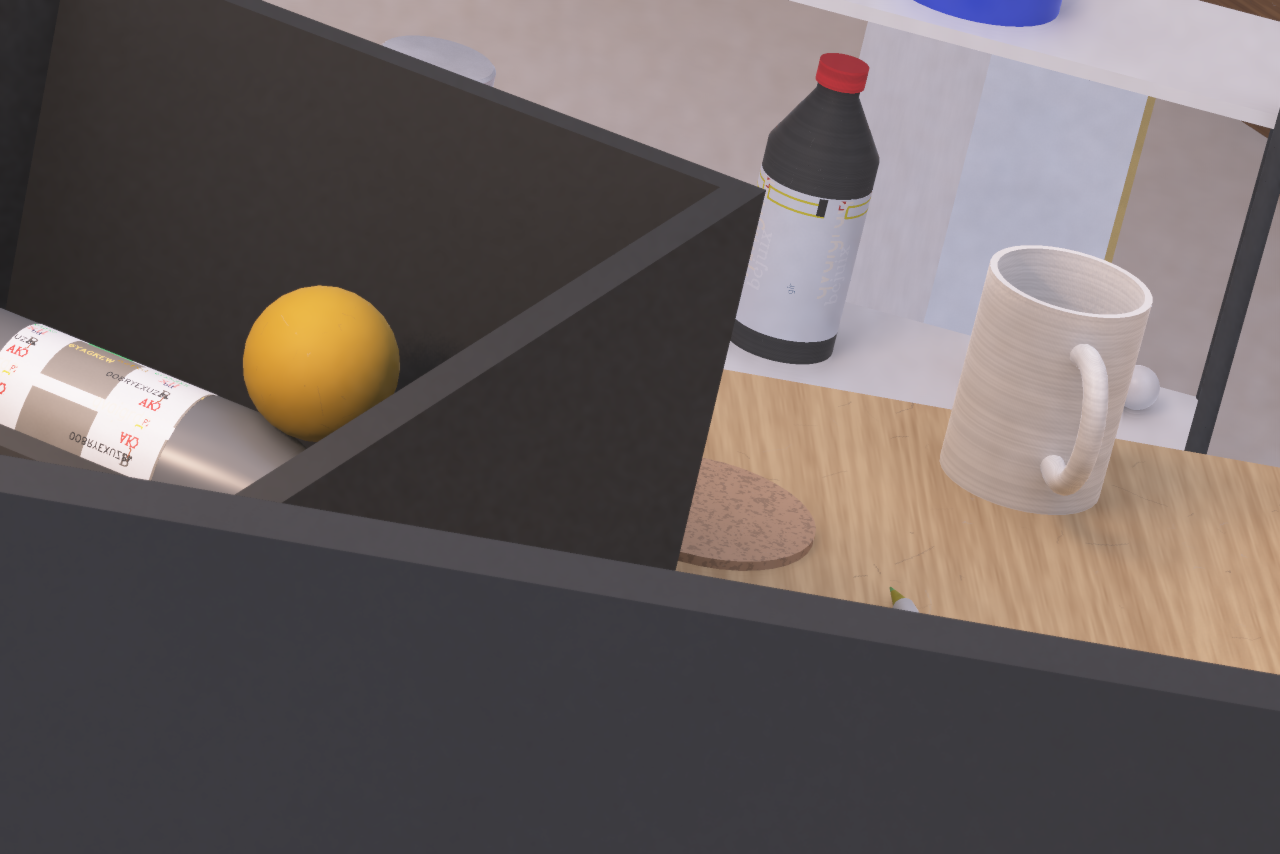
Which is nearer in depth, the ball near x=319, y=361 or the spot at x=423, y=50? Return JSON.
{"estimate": "ball near x=319, y=361"}
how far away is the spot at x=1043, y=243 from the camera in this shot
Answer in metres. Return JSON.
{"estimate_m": 3.92}
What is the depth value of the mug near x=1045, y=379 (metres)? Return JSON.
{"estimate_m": 2.13}
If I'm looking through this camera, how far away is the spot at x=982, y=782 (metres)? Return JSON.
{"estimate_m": 1.31}
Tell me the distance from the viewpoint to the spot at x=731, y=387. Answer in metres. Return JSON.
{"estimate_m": 2.20}
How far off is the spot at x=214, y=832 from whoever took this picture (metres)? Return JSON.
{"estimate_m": 1.31}
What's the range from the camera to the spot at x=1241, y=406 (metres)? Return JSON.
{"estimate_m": 4.65}
